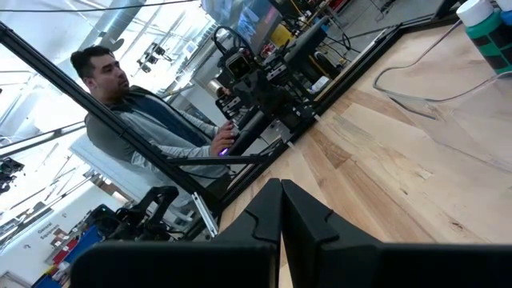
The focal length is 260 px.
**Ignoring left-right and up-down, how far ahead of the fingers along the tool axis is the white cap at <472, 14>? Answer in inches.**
9.0

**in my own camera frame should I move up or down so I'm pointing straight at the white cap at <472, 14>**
up

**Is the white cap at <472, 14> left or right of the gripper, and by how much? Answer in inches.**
right by 9.1

